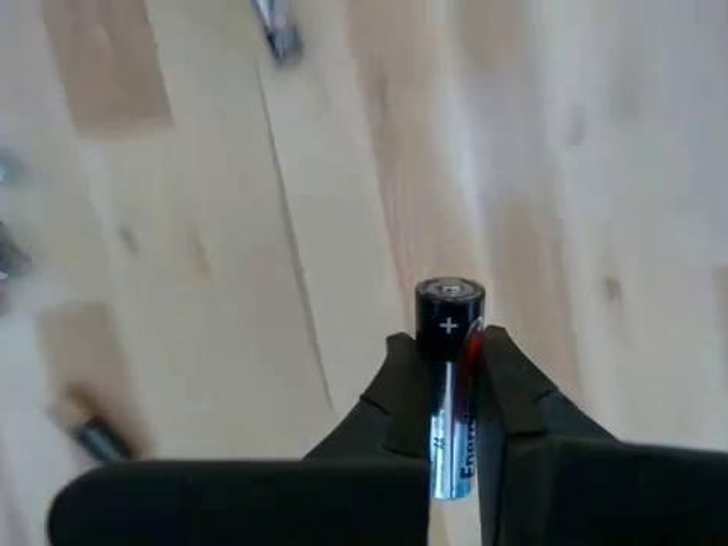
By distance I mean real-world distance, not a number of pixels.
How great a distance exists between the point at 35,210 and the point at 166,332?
0.273 ft

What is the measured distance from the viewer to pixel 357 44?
0.224 m

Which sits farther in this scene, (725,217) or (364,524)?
(725,217)

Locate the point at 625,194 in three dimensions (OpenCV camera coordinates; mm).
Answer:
(124, -37, 230)

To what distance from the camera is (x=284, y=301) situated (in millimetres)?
239

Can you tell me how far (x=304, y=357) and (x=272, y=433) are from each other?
0.140 feet

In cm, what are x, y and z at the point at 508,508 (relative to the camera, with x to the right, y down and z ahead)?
(1.8, 3.0, 6.1)

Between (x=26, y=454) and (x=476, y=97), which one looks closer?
(x=476, y=97)

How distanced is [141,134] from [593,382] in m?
0.248

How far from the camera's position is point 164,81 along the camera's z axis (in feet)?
0.745

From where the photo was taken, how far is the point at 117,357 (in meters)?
0.243

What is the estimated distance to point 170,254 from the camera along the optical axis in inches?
9.32

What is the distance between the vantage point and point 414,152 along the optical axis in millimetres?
229

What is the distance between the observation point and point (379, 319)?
23.9 cm

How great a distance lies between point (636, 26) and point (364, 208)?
0.150m

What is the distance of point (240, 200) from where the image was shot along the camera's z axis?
23.3 centimetres

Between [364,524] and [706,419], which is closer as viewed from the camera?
[364,524]

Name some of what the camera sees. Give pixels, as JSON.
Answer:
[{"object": "single silver-and-red battery", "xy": [449, 381]}]
